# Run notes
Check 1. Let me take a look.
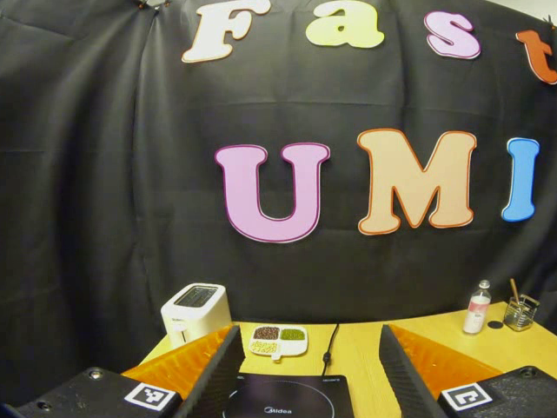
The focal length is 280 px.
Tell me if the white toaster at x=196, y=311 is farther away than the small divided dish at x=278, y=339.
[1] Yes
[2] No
[2]

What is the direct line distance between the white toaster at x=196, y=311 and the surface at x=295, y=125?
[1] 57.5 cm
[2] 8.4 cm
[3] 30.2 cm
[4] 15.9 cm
[1]

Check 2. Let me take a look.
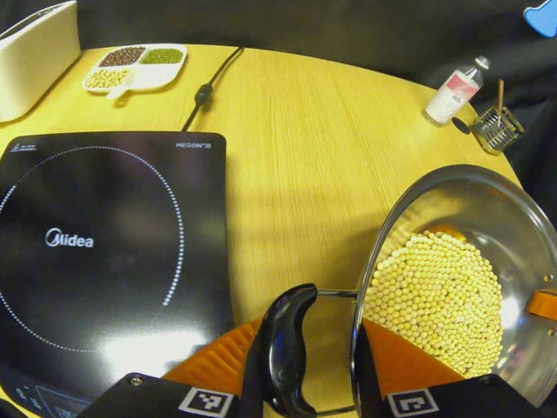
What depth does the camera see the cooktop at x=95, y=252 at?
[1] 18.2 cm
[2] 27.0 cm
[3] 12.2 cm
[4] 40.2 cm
[1]

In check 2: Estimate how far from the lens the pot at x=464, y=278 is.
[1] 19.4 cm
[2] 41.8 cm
[1]

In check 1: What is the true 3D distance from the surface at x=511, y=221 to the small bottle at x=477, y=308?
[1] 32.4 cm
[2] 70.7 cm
[1]

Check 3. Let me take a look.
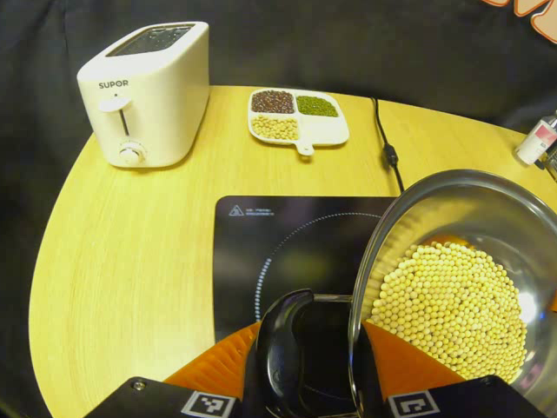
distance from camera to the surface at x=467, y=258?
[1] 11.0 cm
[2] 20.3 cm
[2]

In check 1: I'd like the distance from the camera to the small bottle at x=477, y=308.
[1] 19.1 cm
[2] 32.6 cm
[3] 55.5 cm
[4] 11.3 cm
[3]

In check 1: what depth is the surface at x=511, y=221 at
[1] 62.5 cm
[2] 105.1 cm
[1]

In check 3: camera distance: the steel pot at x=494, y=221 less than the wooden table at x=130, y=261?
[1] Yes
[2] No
[1]

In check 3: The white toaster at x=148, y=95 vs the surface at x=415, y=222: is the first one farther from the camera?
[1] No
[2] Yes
[2]

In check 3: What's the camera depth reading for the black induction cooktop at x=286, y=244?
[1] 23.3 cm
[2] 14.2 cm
[1]

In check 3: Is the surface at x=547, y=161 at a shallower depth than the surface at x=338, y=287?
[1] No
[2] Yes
[1]

